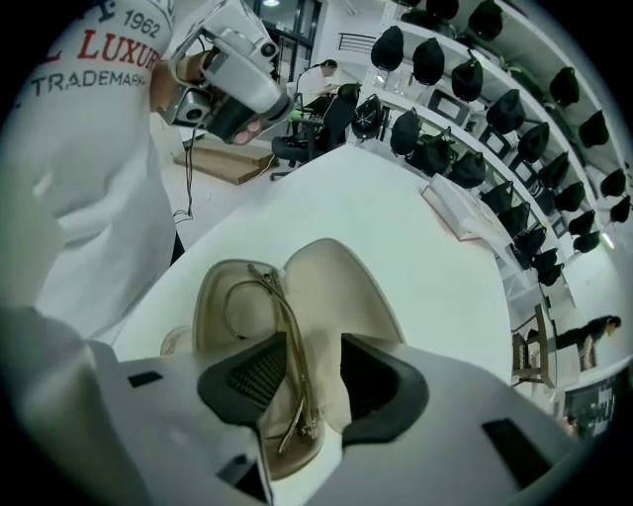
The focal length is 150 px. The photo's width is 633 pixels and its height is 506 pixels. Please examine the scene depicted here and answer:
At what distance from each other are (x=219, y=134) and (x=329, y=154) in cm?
33.0

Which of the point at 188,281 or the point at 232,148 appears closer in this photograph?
the point at 188,281

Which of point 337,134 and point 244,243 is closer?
point 244,243

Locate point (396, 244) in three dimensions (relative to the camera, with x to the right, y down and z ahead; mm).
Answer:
(125, -19, 220)

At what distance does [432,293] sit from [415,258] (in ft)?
0.195

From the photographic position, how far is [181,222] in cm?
96.0

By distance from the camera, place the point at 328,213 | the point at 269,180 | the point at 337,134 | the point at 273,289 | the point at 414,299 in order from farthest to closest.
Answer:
1. the point at 269,180
2. the point at 337,134
3. the point at 328,213
4. the point at 414,299
5. the point at 273,289

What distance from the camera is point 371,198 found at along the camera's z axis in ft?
0.917

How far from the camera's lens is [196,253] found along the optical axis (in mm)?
157

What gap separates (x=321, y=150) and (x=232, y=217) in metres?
1.246

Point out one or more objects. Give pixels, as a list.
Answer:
- open beige oval case (341, 288)

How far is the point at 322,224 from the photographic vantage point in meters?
0.215

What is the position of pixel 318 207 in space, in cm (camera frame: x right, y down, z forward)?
(0.3, -8.1, 23.4)

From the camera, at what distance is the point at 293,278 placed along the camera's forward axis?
0.460 feet

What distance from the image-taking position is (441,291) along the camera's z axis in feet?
0.613

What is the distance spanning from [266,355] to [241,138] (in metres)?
0.192

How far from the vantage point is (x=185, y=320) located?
11.6 centimetres

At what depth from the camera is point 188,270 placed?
5.67 inches
